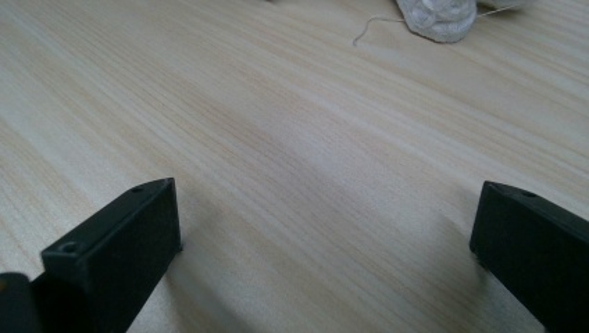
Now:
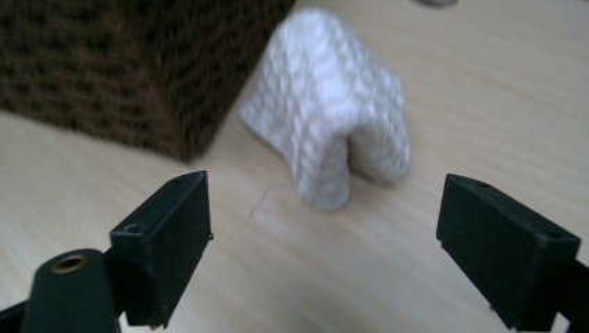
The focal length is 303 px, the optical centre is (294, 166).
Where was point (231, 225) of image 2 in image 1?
[333, 54]
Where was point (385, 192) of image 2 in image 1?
[508, 22]
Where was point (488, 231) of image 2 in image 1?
on the gripper
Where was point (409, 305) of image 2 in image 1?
[562, 127]
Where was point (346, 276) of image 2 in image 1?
[481, 100]
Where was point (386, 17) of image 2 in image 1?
out of view
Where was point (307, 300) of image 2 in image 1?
[440, 121]
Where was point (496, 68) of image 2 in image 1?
out of view
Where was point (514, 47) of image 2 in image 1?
out of view
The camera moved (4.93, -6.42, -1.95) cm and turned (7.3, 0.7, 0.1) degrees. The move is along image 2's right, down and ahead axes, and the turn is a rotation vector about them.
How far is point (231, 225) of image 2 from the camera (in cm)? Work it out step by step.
Match in image 1: (333, 54)
Lens distortion: small
Without the rotation = (333, 54) rotated by (-7.3, -0.7, -0.1) degrees = (328, 96)
Parallax in y = 96 - 225 = -129 px
Pixels from centre = 96 - 166 = -70 px
Depth = (focal length * move down - pixels from centre * move ahead) / parallax = (303 * (-6.42) - (-70) * (-1.95)) / (-129) = (-1945.26 - 136.5) / (-129) = -2081.76 / (-129) = 16.1 cm
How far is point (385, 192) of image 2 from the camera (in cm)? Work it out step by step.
Match in image 1: (508, 22)
Lens distortion: small
Without the rotation = (508, 22) rotated by (-7.3, -0.7, -0.1) degrees = (492, 67)
Parallax in y = 67 - 192 = -125 px
Pixels from centre = 67 - 166 = -99 px
Depth = (focal length * move down - pixels from centre * move ahead) / parallax = (303 * (-6.42) - (-99) * (-1.95)) / (-125) = (-1945.26 - 193.05) / (-125) = -2138.31 / (-125) = 17.1 cm
